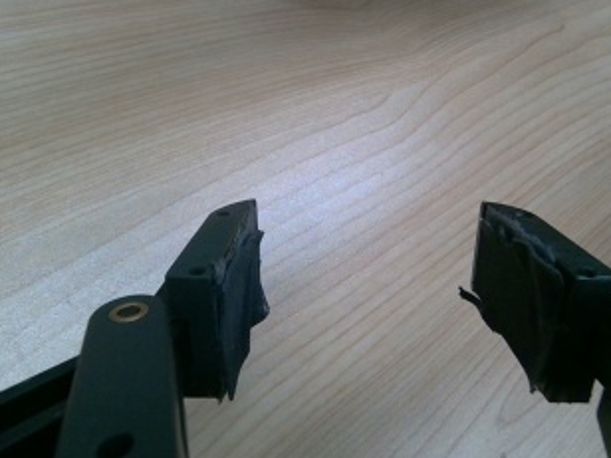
(1) Point [161, 195] is how far from the camera? Tell me briefly.
Solution: Point [161, 195] is at a depth of 14.4 cm.
(2) How far does the camera sit from point [379, 260]? Tell me briefly.
Solution: From the viewpoint of this photo, point [379, 260] is 15.9 cm away.
(3) Now find how far point [181, 189] is from point [391, 135]. Tell me briefly.
Solution: The estimated distance from point [181, 189] to point [391, 135] is 9.1 cm.
(4) Checking: how far is point [596, 16] from my camera right now? Tell me briefly.
Solution: The estimated depth of point [596, 16] from the camera is 27.7 cm.
(5) What distance is point [181, 189] from the camera at? Tell me briefly.
Solution: From the lens, point [181, 189] is about 14.6 cm away.
(6) Which one is farther, camera-wise: point [391, 135] or point [437, 334]? Tell me briefly.
Solution: Out of point [391, 135] and point [437, 334], the one further from the camera is point [391, 135].
